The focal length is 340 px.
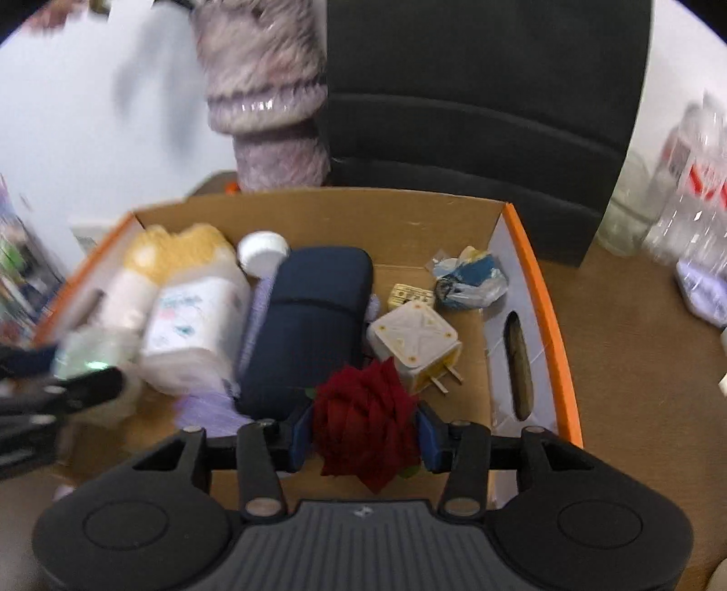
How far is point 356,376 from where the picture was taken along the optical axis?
0.454ft

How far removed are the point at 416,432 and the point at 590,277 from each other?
0.260m

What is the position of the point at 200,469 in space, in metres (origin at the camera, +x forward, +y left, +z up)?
(0.071, 0.041, -0.035)

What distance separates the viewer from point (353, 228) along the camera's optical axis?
9.84 inches

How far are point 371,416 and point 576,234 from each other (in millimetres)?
257

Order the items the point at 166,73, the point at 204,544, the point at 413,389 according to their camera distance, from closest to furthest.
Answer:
the point at 204,544 < the point at 413,389 < the point at 166,73

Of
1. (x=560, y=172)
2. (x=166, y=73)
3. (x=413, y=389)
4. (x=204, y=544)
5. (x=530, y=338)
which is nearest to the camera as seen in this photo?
(x=204, y=544)

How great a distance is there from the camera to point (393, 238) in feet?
0.827

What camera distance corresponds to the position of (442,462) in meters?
0.091

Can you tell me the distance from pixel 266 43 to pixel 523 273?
10.86 inches

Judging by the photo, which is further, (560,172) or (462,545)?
(560,172)

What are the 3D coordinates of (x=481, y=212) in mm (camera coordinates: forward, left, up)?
(223, -83, 82)

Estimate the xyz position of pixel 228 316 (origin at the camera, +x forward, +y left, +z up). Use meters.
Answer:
(0.199, 0.086, 0.006)

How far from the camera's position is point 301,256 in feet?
0.795

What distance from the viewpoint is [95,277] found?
0.690 feet

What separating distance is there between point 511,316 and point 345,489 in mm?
139

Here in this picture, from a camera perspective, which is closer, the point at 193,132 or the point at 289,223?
the point at 289,223

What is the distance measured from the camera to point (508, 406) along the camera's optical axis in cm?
17.6

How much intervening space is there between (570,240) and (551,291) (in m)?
0.055

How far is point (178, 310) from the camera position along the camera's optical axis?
0.195 metres

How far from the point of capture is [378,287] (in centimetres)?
25.9

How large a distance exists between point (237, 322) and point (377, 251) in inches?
4.76

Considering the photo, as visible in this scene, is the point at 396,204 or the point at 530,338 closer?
the point at 530,338
